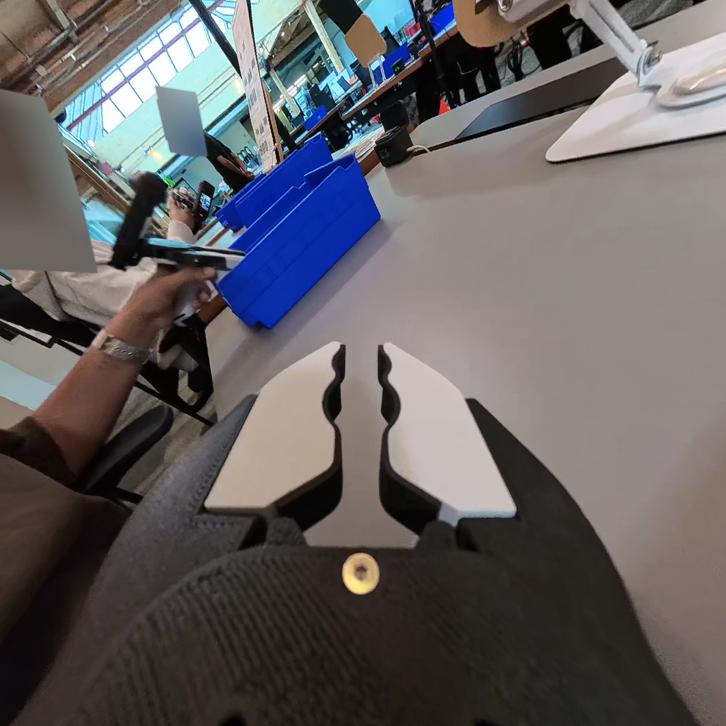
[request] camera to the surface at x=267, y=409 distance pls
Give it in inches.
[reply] 3.5 inches.
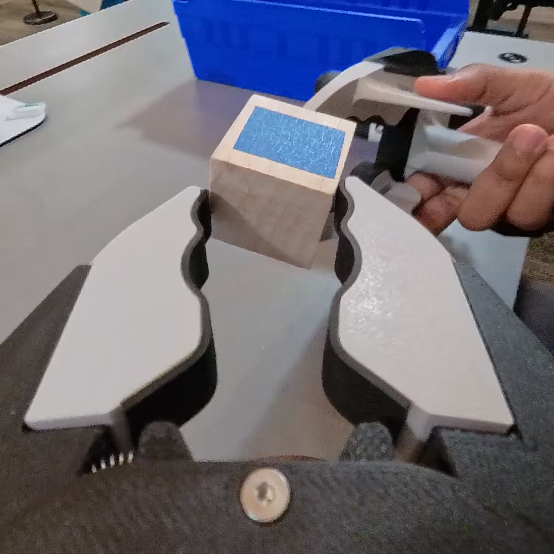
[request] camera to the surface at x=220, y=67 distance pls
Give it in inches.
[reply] 17.7 inches.
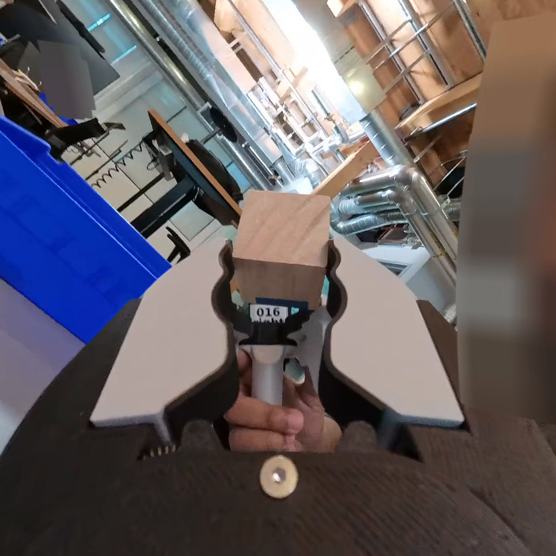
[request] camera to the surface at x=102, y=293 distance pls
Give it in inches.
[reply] 13.1 inches.
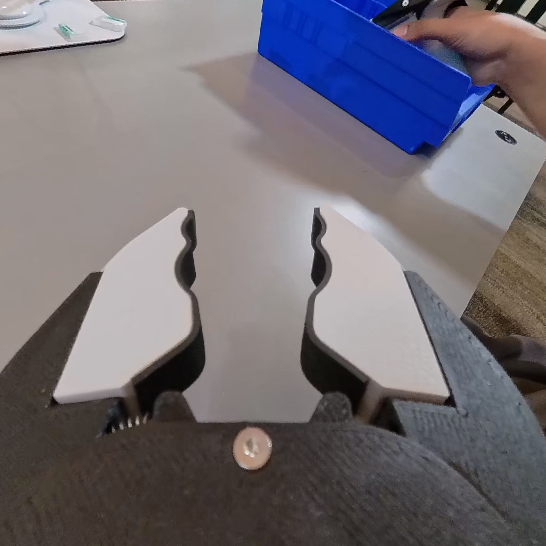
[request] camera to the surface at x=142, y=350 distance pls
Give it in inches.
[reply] 2.8 inches.
